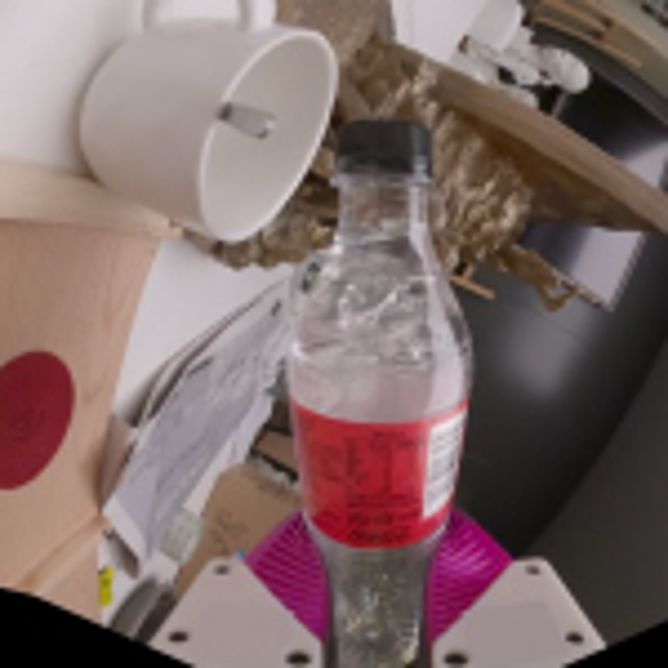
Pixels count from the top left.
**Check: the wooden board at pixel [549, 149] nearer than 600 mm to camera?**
Yes.

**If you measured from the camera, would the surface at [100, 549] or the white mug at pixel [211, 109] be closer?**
white mug at pixel [211, 109]

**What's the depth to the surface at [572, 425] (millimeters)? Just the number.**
2192

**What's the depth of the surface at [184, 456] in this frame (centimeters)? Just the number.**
43.5

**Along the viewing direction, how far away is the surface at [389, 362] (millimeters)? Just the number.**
87

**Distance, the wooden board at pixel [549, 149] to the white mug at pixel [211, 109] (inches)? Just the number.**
11.9

